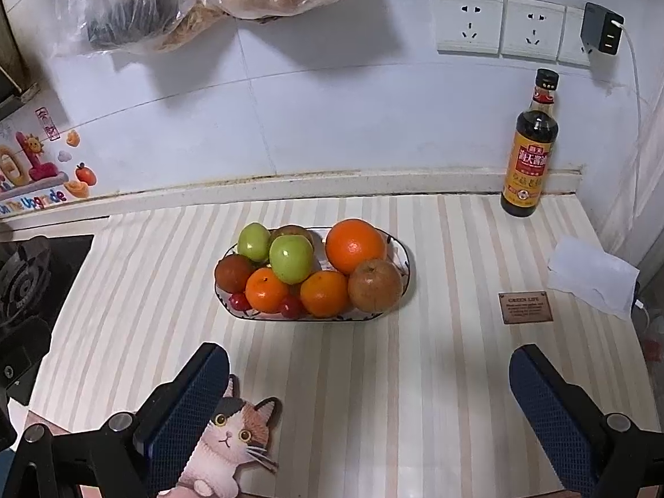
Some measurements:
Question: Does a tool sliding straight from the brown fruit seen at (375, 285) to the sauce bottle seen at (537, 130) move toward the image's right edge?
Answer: yes

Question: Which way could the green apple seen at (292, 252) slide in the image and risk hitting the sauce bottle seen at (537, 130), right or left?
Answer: right

